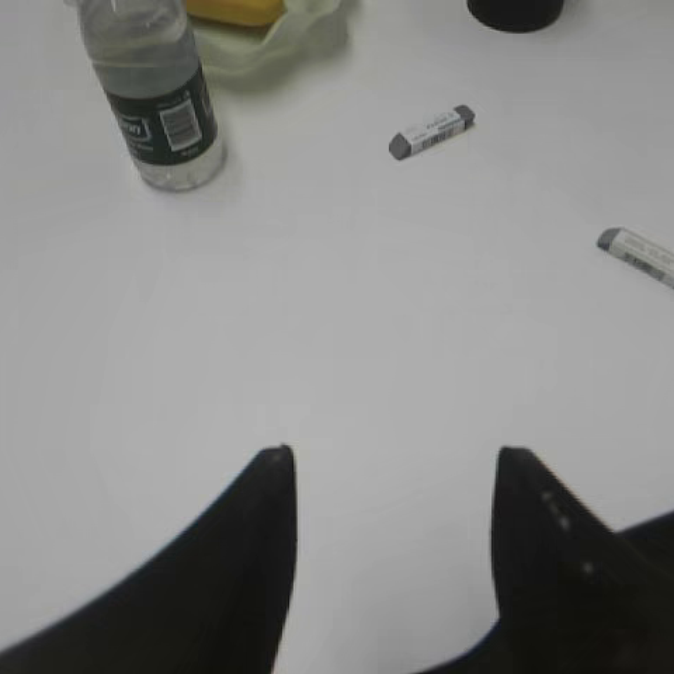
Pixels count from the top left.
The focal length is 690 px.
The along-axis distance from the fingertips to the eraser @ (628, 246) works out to 12 inches.
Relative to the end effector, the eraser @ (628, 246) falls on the right.
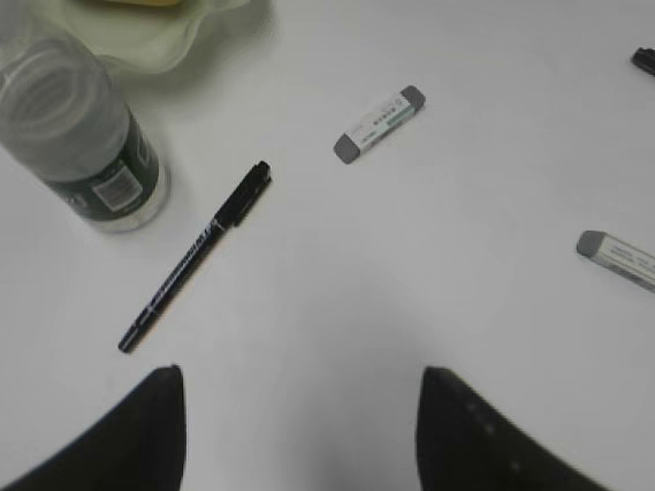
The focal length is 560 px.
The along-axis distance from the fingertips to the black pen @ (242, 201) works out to 9 inches.
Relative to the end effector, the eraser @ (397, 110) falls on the right.
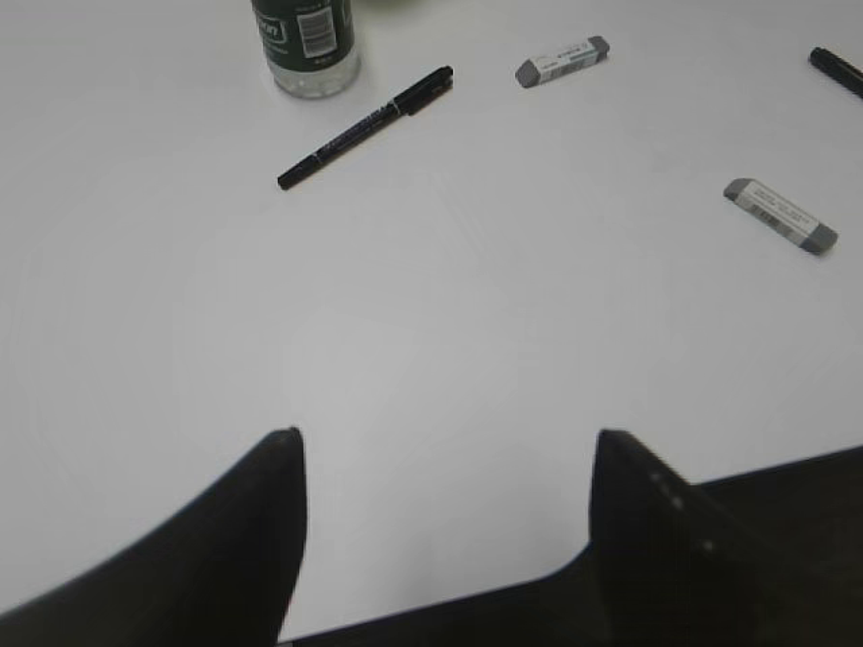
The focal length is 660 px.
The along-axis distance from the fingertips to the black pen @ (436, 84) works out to 14 inches.
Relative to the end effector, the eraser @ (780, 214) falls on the right.
